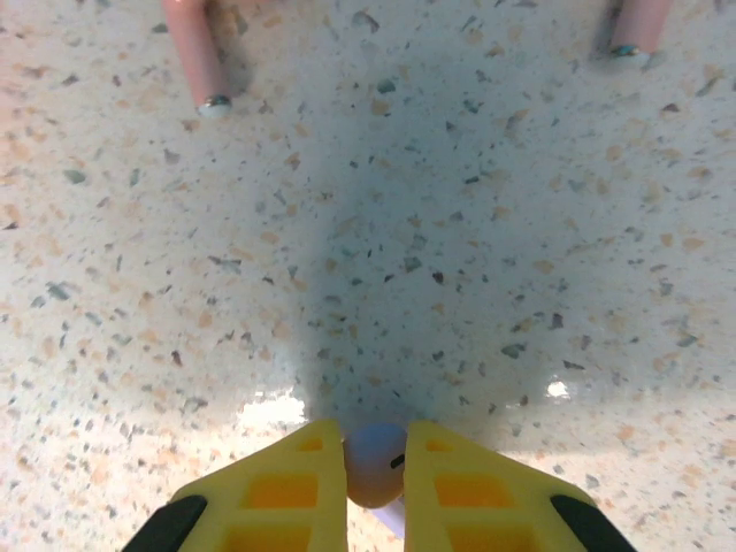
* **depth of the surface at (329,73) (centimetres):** 7.7
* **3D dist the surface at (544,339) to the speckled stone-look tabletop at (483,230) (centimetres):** 2.5
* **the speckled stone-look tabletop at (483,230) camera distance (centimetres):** 8.2
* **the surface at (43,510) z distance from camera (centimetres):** 11.8
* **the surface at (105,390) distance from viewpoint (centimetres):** 10.4
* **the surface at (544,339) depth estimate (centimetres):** 8.7
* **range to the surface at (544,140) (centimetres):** 7.6
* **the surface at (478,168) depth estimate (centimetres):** 7.9
